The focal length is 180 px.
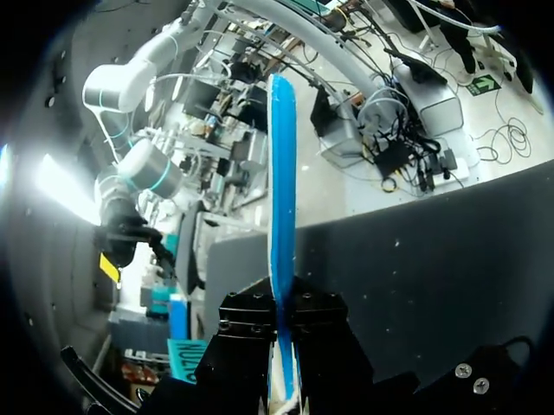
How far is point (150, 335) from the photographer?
3.532ft

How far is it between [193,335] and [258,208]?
1.443m

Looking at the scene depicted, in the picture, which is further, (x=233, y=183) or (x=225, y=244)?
(x=233, y=183)

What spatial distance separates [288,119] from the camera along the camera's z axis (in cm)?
6.8

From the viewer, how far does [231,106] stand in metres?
1.942

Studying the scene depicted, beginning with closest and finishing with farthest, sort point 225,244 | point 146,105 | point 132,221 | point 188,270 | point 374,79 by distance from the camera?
point 132,221
point 225,244
point 374,79
point 188,270
point 146,105

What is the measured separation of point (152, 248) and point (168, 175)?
0.208 metres

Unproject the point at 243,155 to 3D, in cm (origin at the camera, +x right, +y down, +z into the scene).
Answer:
(-39.9, -59.7, 182.7)

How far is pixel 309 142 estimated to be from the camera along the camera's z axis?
1.544 metres

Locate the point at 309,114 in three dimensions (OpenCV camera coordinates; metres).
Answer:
(0.280, -0.990, 1.655)

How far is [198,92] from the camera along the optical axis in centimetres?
156.5

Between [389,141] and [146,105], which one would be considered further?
[146,105]

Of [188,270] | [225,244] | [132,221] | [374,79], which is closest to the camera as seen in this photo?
[132,221]

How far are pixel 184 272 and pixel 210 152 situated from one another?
4.525ft

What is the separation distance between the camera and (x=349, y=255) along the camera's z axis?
0.648ft

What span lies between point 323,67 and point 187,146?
6.237ft

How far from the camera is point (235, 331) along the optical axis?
0.063 m

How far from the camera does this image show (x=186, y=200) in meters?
3.800

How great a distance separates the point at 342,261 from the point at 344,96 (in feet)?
3.516

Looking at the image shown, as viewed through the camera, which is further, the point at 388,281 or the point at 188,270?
the point at 188,270

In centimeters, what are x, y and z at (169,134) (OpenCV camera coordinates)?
(-111.1, -76.8, 144.0)

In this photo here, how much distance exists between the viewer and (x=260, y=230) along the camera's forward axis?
159.5 cm

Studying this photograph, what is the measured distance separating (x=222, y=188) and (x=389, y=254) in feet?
10.770
